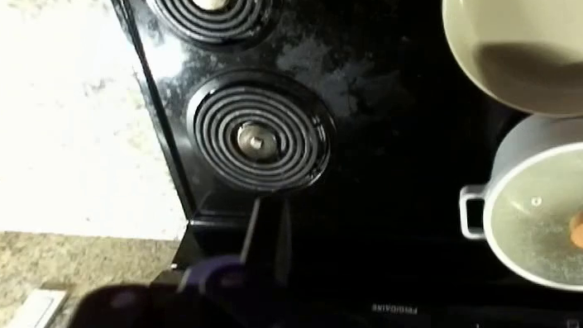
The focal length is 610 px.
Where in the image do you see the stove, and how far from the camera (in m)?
(379, 72), 0.793 m

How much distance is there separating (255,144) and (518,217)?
0.39 m

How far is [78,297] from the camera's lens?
3.555 feet

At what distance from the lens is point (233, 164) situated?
94.2cm

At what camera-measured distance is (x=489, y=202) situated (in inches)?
28.67

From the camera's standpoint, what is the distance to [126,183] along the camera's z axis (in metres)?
1.10

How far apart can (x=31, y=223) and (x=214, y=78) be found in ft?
1.93

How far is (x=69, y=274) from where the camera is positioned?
1133mm

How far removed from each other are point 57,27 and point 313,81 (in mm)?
400

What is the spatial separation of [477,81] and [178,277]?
0.58 meters

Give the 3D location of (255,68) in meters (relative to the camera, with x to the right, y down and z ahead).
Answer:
(-0.048, -0.130, 0.833)

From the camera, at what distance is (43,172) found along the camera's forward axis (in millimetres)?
1128

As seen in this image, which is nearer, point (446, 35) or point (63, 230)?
point (446, 35)

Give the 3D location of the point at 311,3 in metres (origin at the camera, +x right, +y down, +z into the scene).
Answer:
(0.026, -0.200, 0.757)

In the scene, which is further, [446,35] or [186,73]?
[186,73]

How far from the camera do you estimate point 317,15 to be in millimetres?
764

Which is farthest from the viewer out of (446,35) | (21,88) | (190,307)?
(21,88)

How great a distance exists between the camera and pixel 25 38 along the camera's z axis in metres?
0.95
